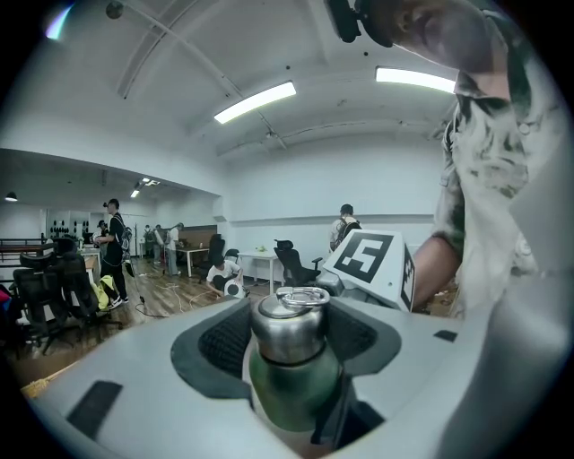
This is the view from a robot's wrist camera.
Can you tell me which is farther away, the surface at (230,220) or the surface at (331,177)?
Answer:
The surface at (230,220).
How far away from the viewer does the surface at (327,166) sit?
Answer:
~2.43 m.
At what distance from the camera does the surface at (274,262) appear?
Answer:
~2.96 m.
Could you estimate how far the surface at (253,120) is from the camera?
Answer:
~2.12 m.
